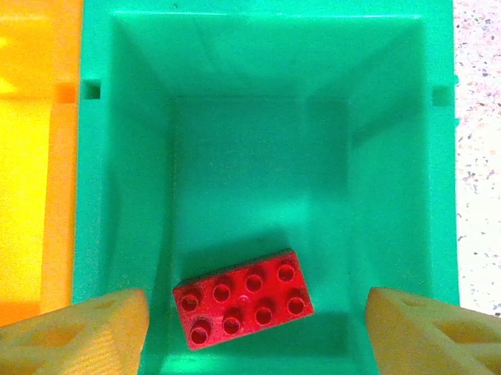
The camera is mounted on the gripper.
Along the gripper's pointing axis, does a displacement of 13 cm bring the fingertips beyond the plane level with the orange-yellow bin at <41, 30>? yes
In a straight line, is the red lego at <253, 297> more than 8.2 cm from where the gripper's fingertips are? no
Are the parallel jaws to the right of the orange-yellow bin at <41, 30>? yes
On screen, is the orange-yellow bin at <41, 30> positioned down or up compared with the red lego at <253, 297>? up
